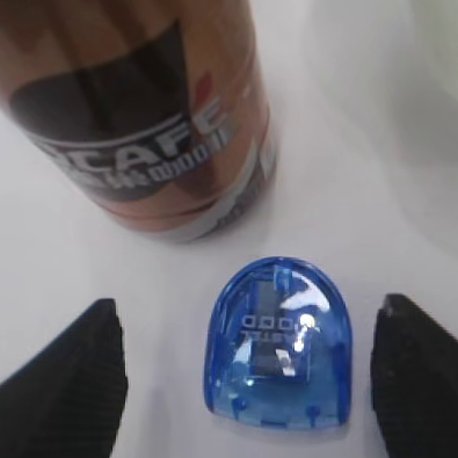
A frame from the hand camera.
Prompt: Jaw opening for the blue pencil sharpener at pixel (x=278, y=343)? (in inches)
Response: I'd estimate 1.4 in.

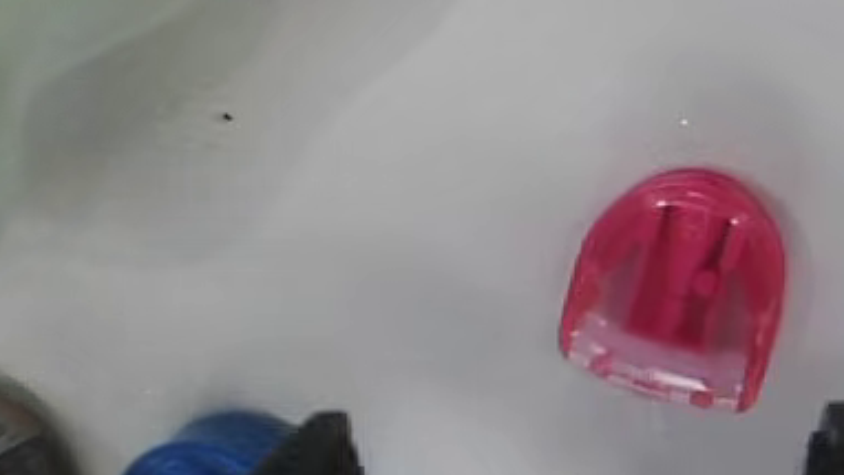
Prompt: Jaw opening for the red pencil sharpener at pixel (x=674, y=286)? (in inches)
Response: I'd estimate 1.4 in.

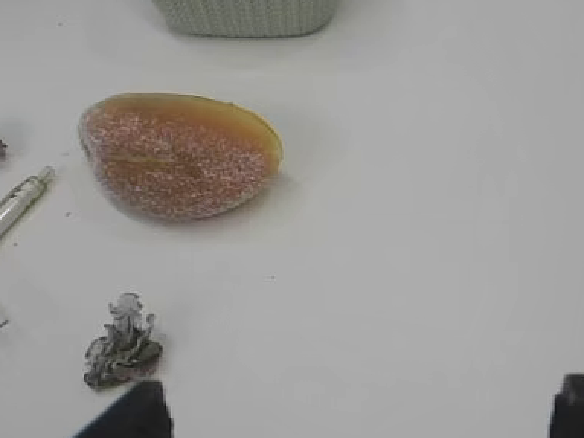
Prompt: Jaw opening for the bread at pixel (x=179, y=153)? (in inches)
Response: I'd estimate 2.8 in.

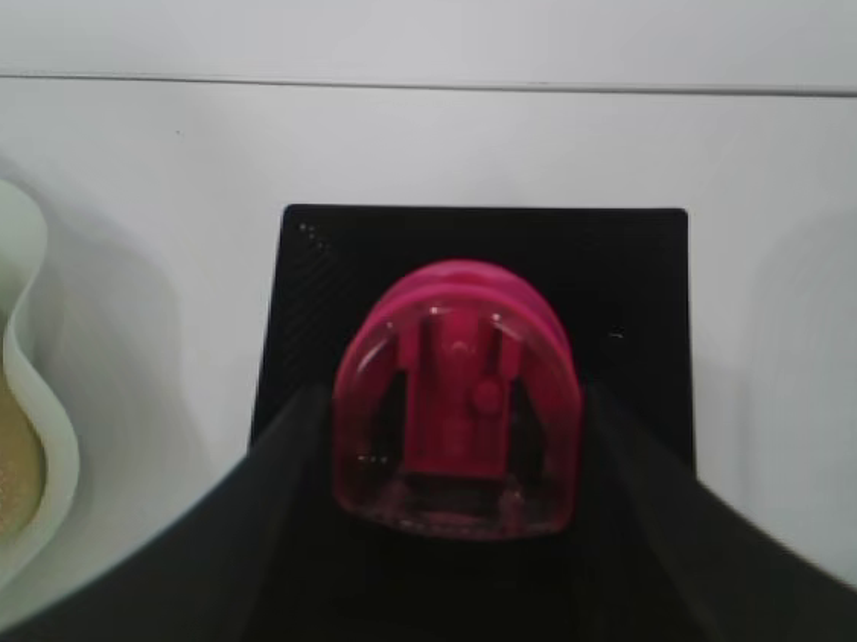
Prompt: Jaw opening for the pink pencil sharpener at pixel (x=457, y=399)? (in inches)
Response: I'd estimate 1.4 in.

